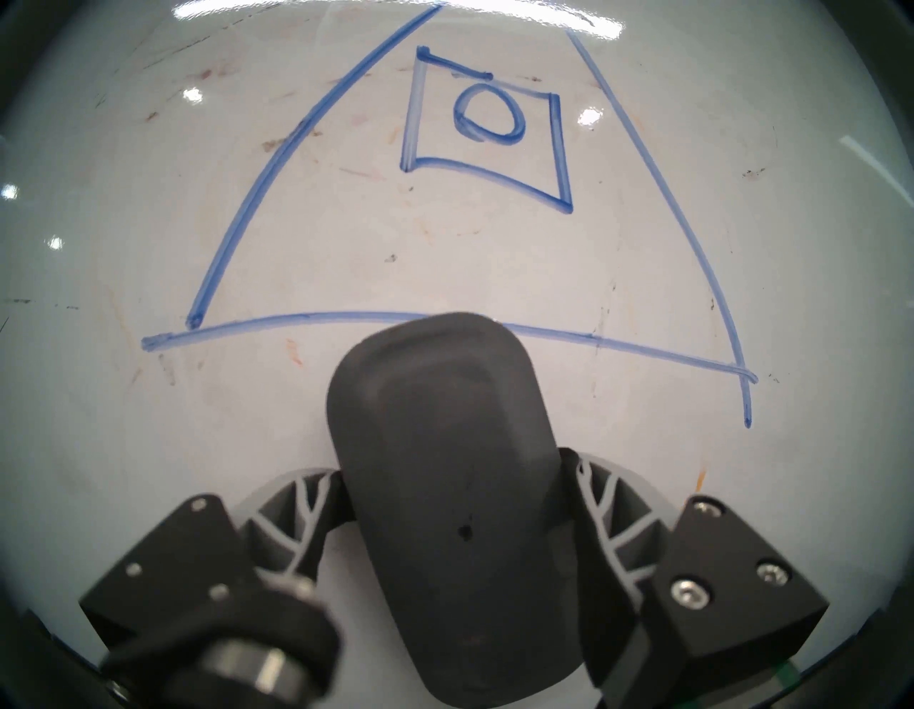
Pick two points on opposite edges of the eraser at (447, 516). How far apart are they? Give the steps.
Real span ≈ 5.9 cm
Edge pixels: (365, 546), (565, 474)
Span in pixels = √((565 − 365)² + (546 − 474)²) = 213 px
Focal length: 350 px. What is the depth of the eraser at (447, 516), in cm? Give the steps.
Distance from the camera = focal length × real span ÷ span in pixels = 350 × 5.9 ÷ 213 = 9.7 cm
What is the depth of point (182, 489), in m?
0.10
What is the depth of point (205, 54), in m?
0.10
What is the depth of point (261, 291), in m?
0.11
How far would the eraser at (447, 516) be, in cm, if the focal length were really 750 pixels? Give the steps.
Distance from the camera = focal length × real span ÷ span in pixels = 750 × 5.9 ÷ 213 = 20.8 cm
